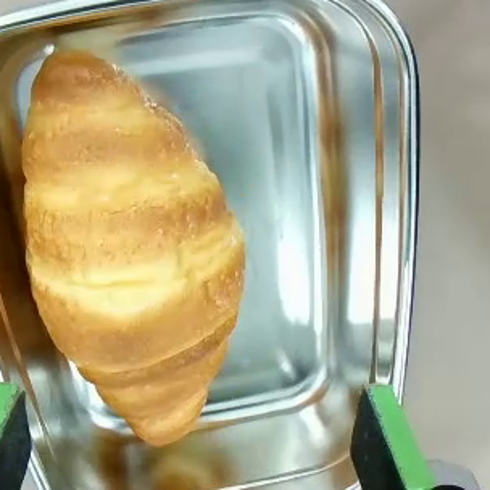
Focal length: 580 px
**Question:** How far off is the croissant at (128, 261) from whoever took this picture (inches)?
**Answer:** 6

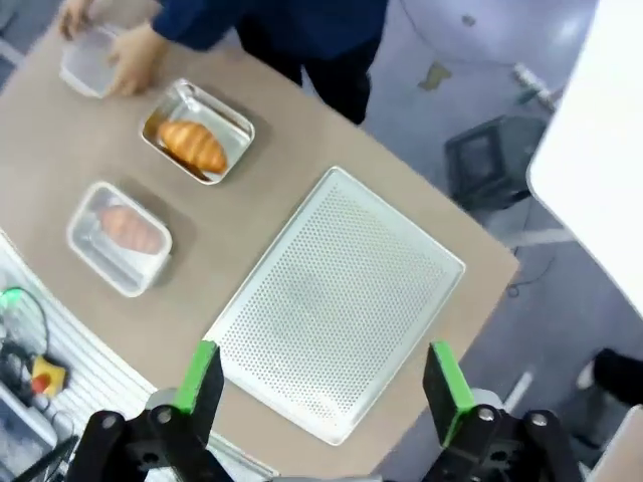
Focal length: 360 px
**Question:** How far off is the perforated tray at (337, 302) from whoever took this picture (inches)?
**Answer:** 24

